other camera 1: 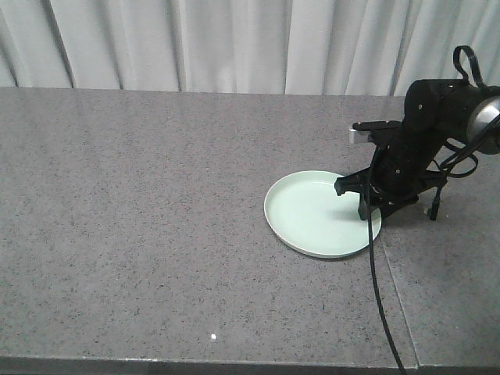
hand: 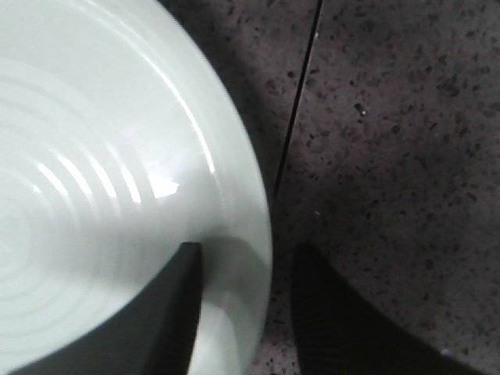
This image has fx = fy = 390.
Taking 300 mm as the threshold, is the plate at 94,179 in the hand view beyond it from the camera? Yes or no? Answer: no
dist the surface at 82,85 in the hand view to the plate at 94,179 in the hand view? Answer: 27 mm
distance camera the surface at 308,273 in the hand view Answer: 96 mm
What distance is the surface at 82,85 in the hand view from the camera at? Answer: 107 mm
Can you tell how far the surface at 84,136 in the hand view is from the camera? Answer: 112 mm
